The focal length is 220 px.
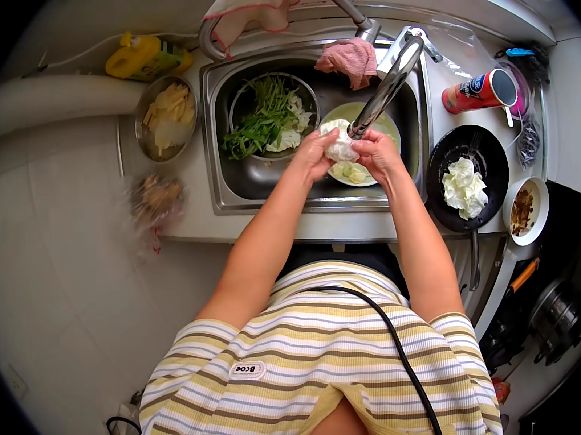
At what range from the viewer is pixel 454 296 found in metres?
0.260

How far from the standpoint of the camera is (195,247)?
3.006ft

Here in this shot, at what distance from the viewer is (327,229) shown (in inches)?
21.21

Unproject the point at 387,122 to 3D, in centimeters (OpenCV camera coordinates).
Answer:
(26.3, -26.5, 53.2)

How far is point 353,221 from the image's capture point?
534 mm

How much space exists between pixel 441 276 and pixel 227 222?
1.803 feet

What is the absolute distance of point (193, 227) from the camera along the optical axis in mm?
641

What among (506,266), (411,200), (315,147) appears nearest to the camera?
(411,200)

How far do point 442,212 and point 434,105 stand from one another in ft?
0.865

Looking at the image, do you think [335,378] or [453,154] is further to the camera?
[453,154]

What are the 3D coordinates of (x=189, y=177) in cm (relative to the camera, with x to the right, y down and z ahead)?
(-29.1, -11.5, 58.8)

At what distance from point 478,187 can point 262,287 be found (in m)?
0.542

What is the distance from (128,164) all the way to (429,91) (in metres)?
0.912

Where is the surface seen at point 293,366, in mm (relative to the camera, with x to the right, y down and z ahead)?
(1, 144, 180)

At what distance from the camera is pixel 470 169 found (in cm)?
37.0

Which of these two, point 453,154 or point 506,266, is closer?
point 453,154

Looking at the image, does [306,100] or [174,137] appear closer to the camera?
[174,137]

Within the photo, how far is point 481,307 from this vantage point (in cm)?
54.8

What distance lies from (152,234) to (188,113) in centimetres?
34.7

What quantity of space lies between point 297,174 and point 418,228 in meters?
0.232

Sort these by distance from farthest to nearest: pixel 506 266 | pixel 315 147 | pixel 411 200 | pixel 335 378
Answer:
pixel 506 266 → pixel 315 147 → pixel 411 200 → pixel 335 378

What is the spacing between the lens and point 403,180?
347 millimetres

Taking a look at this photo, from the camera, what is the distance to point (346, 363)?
6.81 inches
